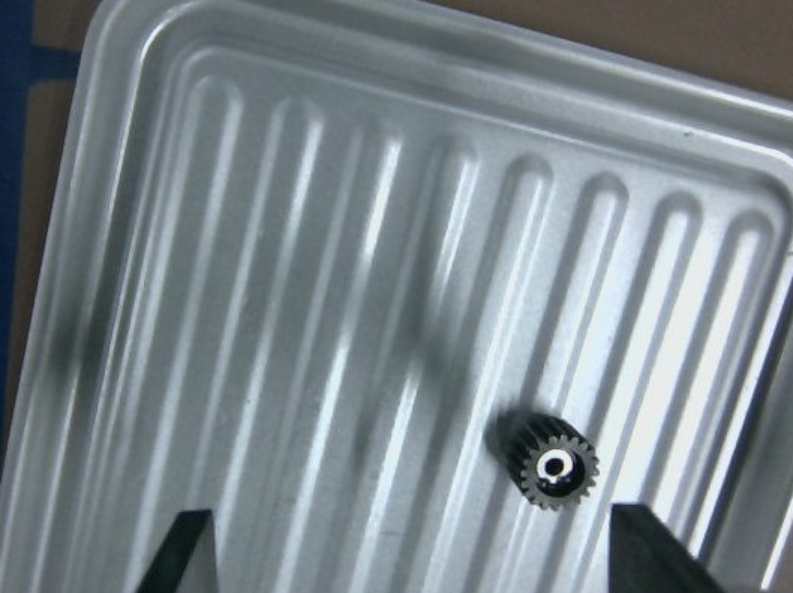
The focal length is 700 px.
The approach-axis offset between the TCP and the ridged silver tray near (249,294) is 0.023 m.
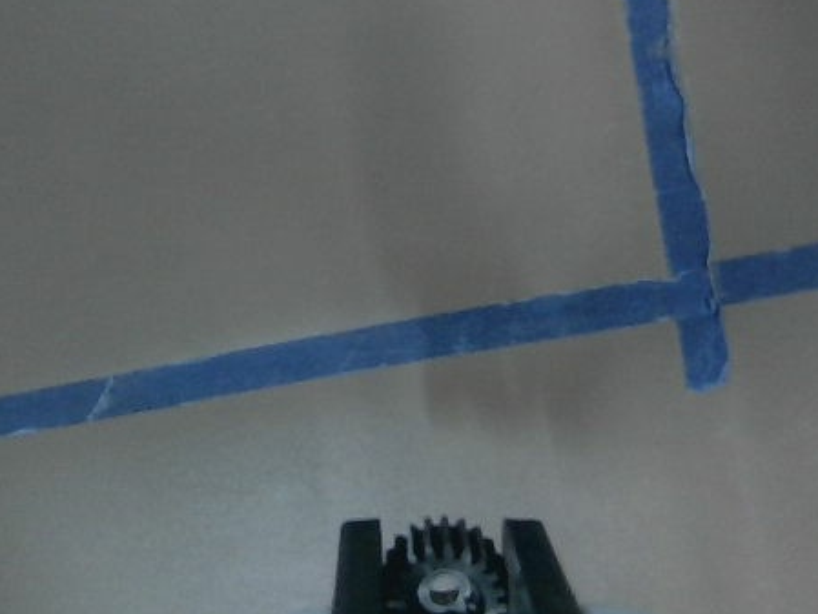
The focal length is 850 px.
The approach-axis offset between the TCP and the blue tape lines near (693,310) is 0.032 m.
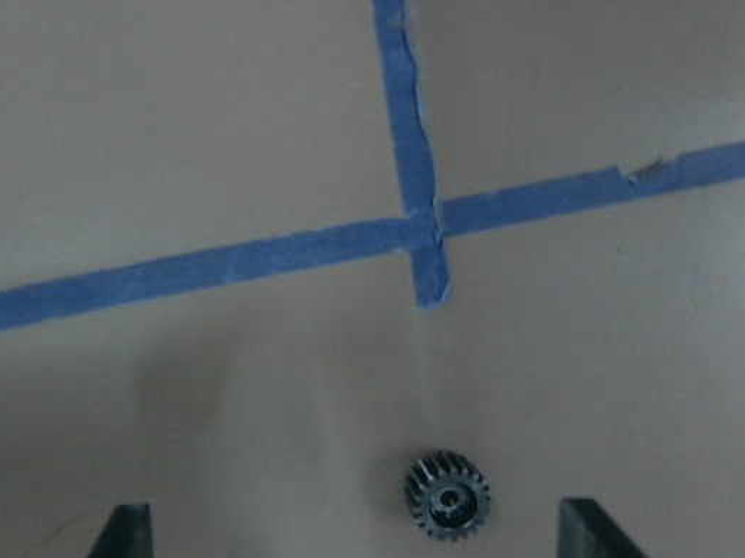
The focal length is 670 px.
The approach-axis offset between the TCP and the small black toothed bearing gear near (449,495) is 0.023 m.
